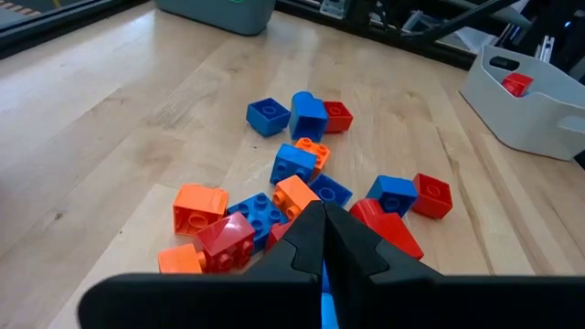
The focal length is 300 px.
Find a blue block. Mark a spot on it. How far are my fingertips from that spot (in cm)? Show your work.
Where the fingertips would meet: at (322, 219), depth ≈ 11.0 cm
Blue block: at (309, 118), depth ≈ 29.1 cm
Ahead = object depth - fingertip depth = 29.1 - 11.0 = 18.1 cm
Right of the fingertips ≈ 0.4 cm
Down from the fingertips ≈ -6.7 cm
Distance = √(ahead² + right² + down²) = √(18.1² + 0.4² + (-6.7)²) = 19.3 cm
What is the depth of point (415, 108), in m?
0.435
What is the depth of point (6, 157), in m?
0.210
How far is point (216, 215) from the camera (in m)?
0.186
